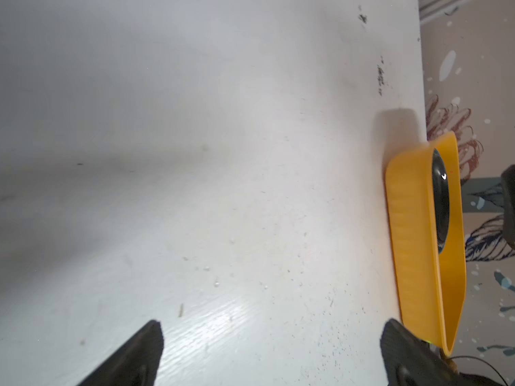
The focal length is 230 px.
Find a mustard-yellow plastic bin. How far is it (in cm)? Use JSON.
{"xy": [430, 274], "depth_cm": 36.0}
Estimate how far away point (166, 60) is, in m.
0.151
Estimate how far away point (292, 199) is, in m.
0.234
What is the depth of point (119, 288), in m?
0.130
